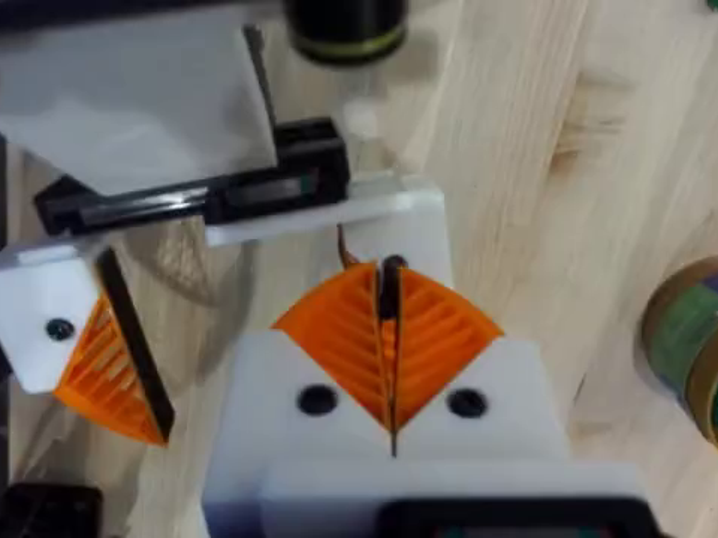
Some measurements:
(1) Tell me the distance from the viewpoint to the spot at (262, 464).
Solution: 11.0 centimetres
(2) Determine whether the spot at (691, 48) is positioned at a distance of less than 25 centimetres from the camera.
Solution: nope
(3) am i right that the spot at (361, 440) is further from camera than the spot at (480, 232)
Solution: nope
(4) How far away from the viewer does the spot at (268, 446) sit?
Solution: 11.4 centimetres
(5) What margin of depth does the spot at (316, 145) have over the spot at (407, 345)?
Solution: 4.1 centimetres
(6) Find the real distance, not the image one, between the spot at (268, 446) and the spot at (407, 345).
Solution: 4.8 centimetres
